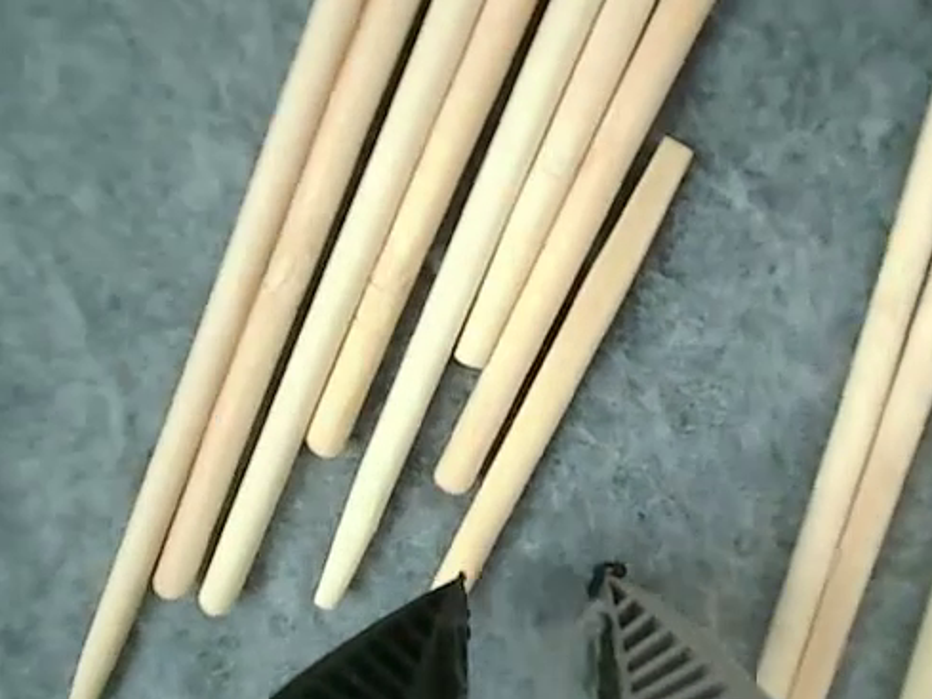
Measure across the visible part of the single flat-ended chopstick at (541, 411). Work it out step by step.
Actual size ≈ 6.7 cm
Edges: (459, 572), (679, 144)
Size in the image = √((679 - 459)² + (572 - 144)²) = 481 px
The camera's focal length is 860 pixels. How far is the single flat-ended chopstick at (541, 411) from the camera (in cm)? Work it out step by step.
Depth = focal length × actual size / size in the image = 860 × 6.7 / 481 = 12.0 cm
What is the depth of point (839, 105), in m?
0.106
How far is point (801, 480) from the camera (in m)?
0.126
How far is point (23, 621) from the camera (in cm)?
14.3
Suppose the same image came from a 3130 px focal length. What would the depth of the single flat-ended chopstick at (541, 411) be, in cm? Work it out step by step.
Depth = focal length × actual size / size in the image = 3130 × 6.7 / 481 = 43.6 cm
